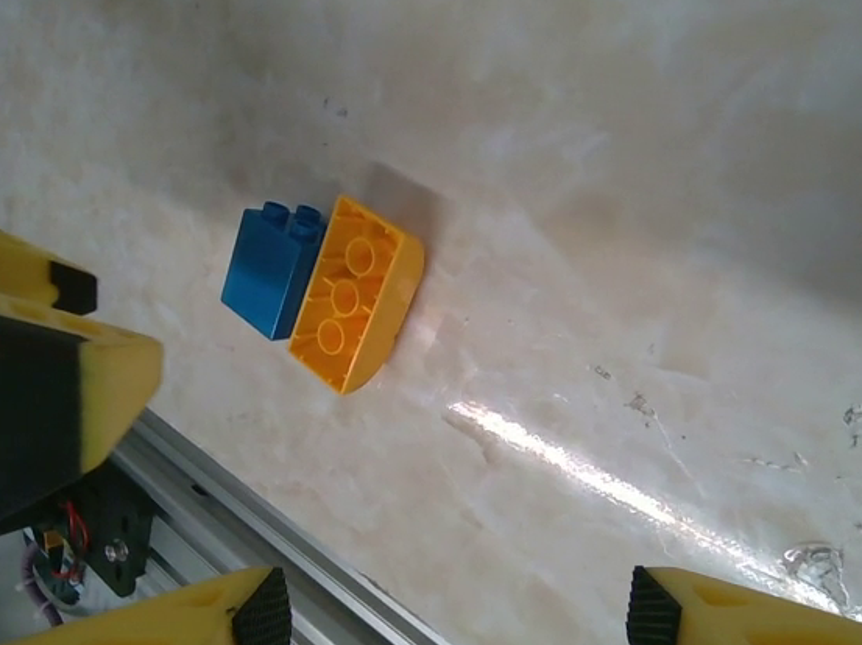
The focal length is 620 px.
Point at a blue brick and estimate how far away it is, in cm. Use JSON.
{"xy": [278, 243], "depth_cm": 21.5}
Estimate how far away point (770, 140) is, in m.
0.157
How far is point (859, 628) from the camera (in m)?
0.069
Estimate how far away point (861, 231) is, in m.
0.150
